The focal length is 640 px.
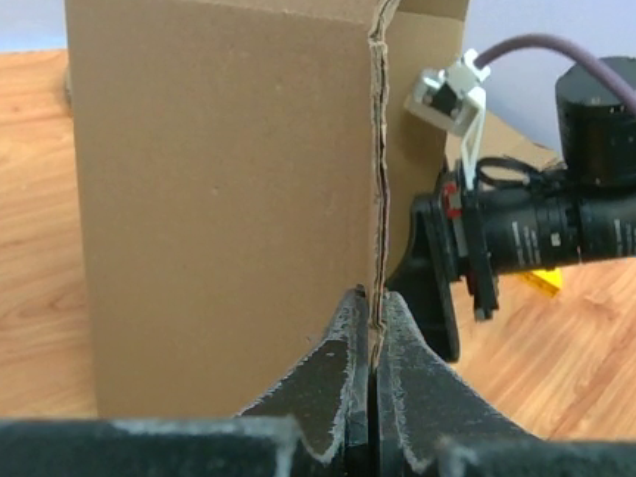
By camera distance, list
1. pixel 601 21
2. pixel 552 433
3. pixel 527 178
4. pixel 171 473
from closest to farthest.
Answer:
pixel 171 473 → pixel 527 178 → pixel 552 433 → pixel 601 21

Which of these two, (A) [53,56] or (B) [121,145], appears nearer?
(B) [121,145]

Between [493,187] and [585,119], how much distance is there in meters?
0.083

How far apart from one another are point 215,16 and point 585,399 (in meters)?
0.514

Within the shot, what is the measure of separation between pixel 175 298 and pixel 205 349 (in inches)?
0.84

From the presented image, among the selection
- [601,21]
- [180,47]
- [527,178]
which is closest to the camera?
[180,47]

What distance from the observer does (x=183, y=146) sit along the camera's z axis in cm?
20.1

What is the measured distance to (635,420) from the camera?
0.562 m

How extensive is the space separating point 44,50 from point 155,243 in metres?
0.571

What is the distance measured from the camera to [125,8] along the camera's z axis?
7.70 inches

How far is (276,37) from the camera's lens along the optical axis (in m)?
0.167

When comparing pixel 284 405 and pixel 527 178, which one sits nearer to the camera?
pixel 284 405

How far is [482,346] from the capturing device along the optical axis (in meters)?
0.571

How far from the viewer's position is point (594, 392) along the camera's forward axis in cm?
57.1

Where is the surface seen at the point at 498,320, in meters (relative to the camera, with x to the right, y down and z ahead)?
(0.176, 0.080, 0.607)

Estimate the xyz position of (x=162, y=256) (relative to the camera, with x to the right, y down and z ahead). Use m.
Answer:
(-0.053, 0.006, 0.227)

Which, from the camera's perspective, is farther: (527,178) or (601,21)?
(601,21)

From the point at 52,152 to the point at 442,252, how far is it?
15.56 inches

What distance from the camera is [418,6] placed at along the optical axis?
1.144 ft

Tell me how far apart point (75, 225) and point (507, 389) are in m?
0.384

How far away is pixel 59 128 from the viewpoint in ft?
2.018

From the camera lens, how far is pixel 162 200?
21.6 cm

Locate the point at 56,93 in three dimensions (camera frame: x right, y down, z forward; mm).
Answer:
(-259, -145, 657)
